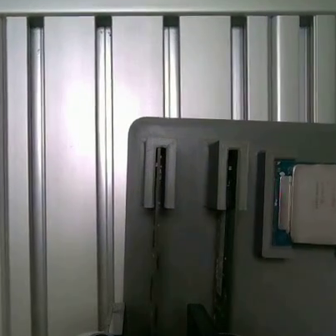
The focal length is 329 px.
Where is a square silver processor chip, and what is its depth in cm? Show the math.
Pixel: (326, 204)
Edge pixels: (324, 245), (328, 164)
Apparent size = sqrt((328 - 324)^2 + (245 - 164)^2) = 81 px
Real size: about 4.3 cm
Distance from the camera = focal length * real size / apparent size = 329 * 4.3 / 81 = 17.5 cm
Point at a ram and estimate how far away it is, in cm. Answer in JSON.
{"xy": [158, 236], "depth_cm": 18.2}
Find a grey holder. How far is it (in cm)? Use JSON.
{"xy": [188, 265], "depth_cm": 18.5}
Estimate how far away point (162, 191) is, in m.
0.166
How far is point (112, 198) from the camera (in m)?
0.193
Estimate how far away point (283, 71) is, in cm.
19.2
